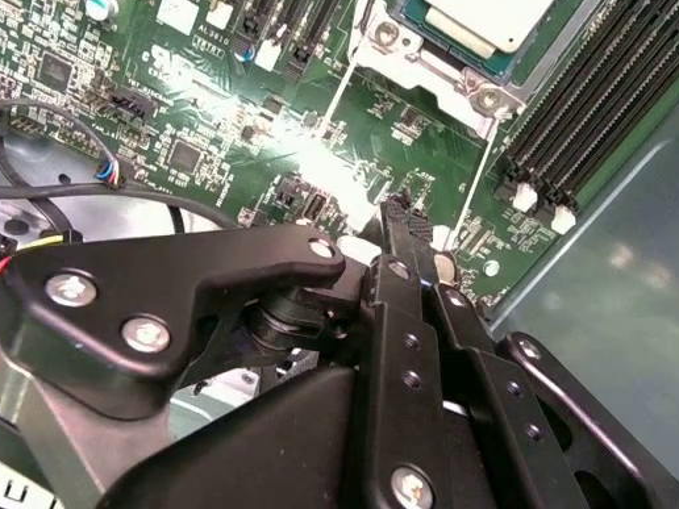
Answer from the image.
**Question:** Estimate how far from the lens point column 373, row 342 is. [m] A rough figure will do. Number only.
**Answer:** 0.09

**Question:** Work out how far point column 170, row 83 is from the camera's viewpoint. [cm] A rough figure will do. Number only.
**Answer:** 21

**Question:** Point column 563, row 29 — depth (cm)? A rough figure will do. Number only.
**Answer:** 19

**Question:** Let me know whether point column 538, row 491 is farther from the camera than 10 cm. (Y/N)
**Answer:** N.

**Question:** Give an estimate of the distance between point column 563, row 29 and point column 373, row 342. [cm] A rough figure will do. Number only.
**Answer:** 16

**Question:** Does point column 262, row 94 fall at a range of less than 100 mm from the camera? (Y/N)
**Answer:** N.

